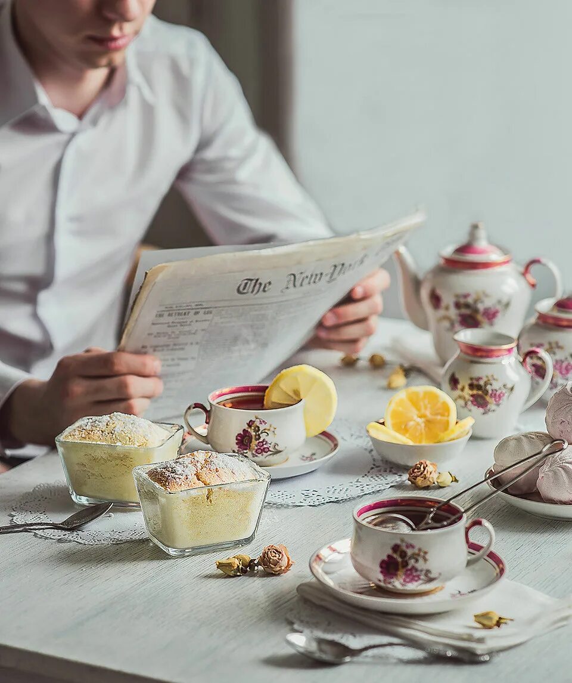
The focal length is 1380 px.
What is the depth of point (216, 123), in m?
1.99
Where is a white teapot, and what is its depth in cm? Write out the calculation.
Location: (469, 291)
Opposite edges: (403, 300), (559, 276)
Apparent span = sqrt((559 - 403)^2 + (300 - 276)^2) = 158 px
True span ≈ 18.3 cm
Depth = focal length * true span / apparent span = 1380 * 18.3 / 158 = 159.8 cm
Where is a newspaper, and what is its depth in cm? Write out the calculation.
Location: (243, 308)
Opposite edges: (121, 349), (423, 218)
Apparent span = sqrt((423 - 121)^2 + (349 - 218)^2) = 329 px
True span ≈ 34.9 cm
Depth = focal length * true span / apparent span = 1380 * 34.9 / 329 = 146.4 cm
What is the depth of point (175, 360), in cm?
146.0
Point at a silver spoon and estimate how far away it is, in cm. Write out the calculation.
Location: (351, 653)
Opposite edges: (286, 640), (488, 655)
Apparent span = sqrt((488 - 286)^2 + (655 - 640)^2) = 203 px
True span ≈ 15.0 cm
Depth = focal length * true span / apparent span = 1380 * 15.0 / 203 = 102.0 cm
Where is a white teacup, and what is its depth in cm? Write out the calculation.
Location: (413, 546)
Opposite edges: (351, 547), (492, 543)
Apparent span = sqrt((492 - 351)^2 + (547 - 543)^2) = 141 px
True span ≈ 10.7 cm
Depth = focal length * true span / apparent span = 1380 * 10.7 / 141 = 104.7 cm
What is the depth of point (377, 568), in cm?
105.4
